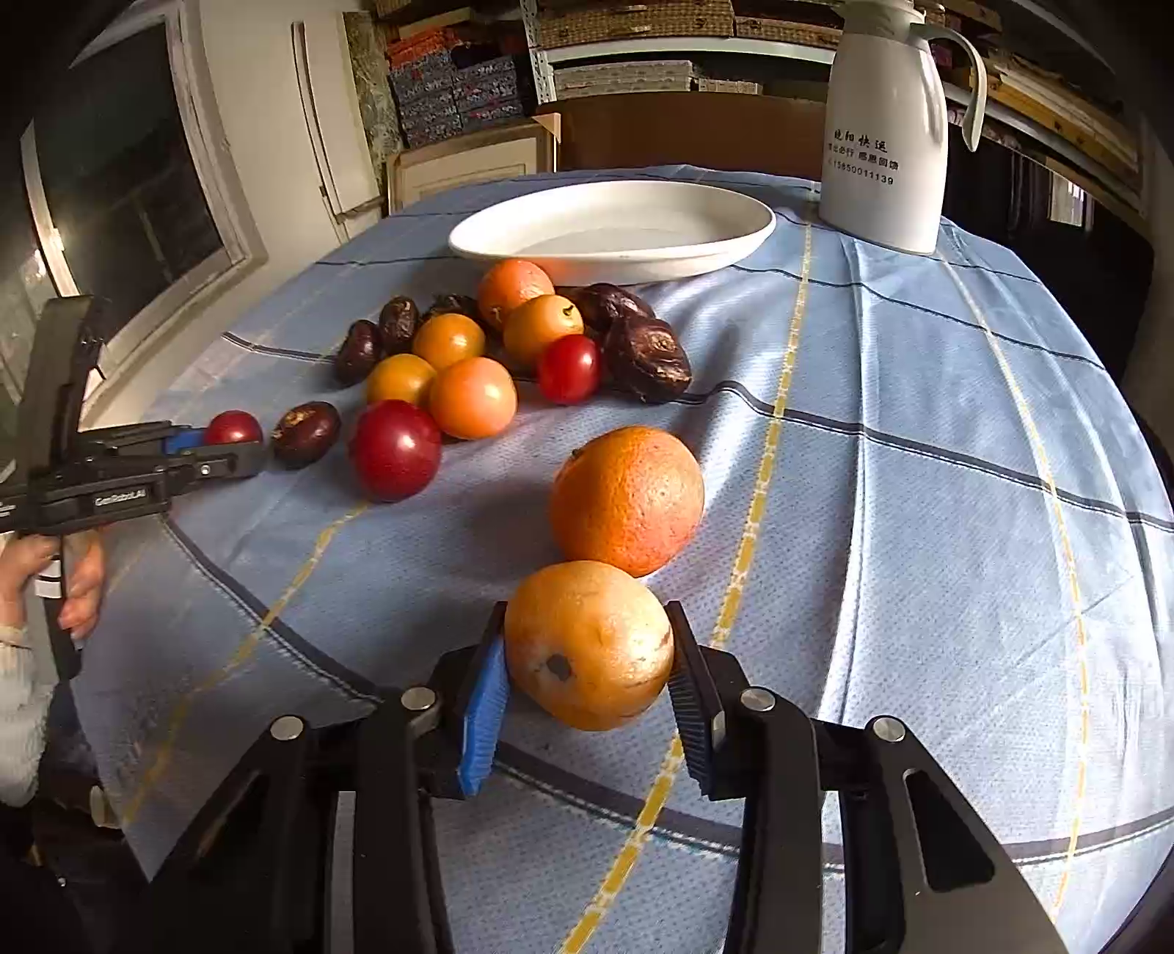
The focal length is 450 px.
Is the red tomato near (569, 365)'s width under 10 mm? Answer yes or no.

No.

distance the red tomato near (569, 365) and the orange near (629, 494)
Tell me briefly.

Somewhere around 89 mm.

Please identify which of the red tomato near (569, 365) and the white oval plate is nearest the camera. Tell me briefly.

The red tomato, I think.

